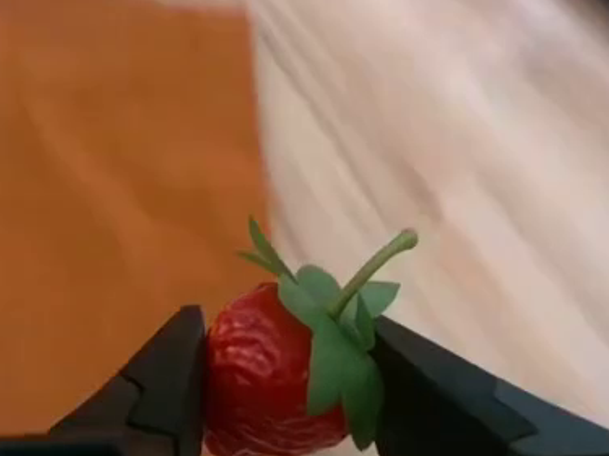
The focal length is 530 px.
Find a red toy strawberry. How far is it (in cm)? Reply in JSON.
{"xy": [294, 385], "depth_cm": 8.9}
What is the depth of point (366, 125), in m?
0.26
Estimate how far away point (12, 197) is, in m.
0.23
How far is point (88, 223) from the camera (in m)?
0.23
